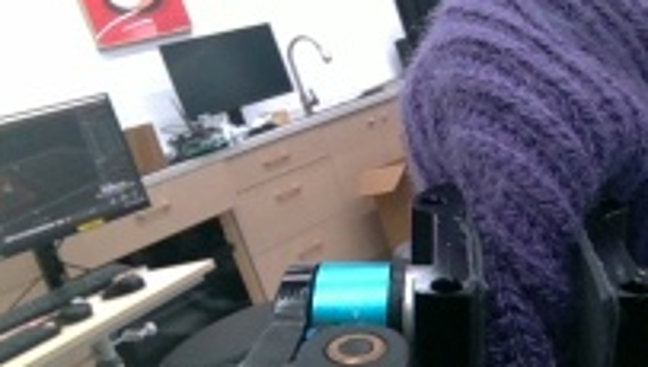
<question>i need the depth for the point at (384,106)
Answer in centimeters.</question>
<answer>Looks like 358.6 cm.</answer>
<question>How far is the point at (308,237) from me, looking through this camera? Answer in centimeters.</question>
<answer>Approximately 315.4 cm.</answer>
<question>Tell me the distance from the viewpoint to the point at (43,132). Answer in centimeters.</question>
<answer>Roughly 190.4 cm.</answer>
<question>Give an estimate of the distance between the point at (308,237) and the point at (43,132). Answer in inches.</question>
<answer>About 57.1 in apart.</answer>
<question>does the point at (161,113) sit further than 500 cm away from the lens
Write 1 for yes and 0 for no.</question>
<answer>0</answer>
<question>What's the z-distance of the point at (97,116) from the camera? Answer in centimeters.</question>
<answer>It's roughly 198.5 cm from the lens.</answer>
